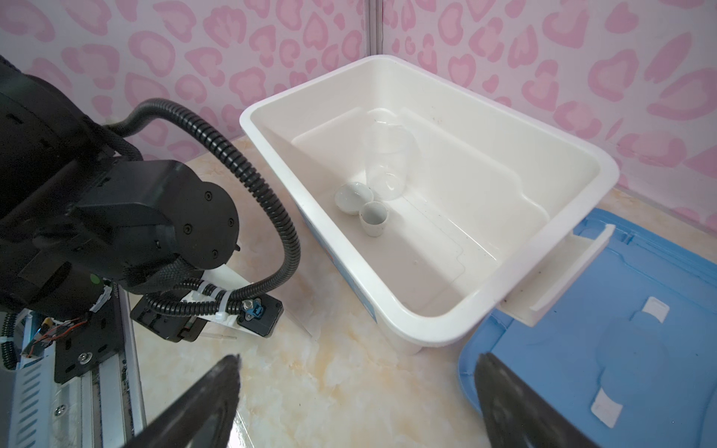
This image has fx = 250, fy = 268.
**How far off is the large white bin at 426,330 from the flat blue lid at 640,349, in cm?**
Best guess: 30.7 centimeters.

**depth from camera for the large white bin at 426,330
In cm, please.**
Depth: 14.2 centimeters.

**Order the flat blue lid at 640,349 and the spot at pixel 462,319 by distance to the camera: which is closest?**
I'd say the spot at pixel 462,319.

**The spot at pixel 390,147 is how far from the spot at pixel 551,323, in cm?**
About 31.5 centimeters apart.

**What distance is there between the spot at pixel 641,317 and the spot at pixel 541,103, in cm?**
~36.8 centimeters

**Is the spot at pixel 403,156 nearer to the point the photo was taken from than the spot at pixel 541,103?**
yes

